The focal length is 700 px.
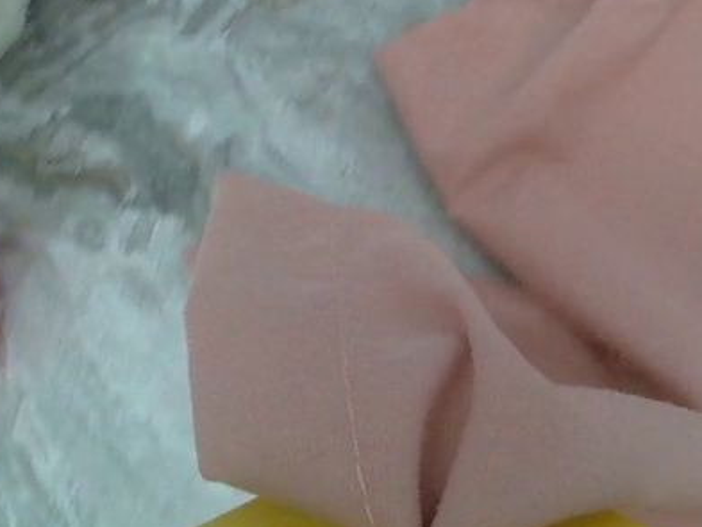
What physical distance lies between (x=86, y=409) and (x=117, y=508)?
0.047m

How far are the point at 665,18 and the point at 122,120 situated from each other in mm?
278

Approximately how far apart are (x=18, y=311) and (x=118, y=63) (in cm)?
13.5

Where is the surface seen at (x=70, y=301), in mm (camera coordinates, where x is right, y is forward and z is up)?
(-136, 355, -18)

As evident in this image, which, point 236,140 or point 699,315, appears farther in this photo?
point 236,140

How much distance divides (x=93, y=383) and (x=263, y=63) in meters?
0.177

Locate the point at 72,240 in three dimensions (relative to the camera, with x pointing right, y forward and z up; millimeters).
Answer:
(-138, 360, 12)

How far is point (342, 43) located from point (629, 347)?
0.202 m

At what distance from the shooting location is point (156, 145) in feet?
1.182

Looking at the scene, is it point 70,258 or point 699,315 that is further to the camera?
point 70,258

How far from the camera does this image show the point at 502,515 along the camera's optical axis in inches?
2.83

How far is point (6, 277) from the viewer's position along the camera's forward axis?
36.3 cm

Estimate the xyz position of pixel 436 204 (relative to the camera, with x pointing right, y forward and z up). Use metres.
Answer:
(0.041, 0.331, 0.028)

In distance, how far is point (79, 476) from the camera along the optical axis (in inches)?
13.36

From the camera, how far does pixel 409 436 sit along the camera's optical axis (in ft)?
0.274

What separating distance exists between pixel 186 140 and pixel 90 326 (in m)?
0.102

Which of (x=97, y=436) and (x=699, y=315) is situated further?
(x=97, y=436)

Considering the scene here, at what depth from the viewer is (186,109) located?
361 mm

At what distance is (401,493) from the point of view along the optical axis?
0.077m

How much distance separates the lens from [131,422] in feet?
1.113

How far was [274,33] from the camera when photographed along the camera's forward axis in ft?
1.179
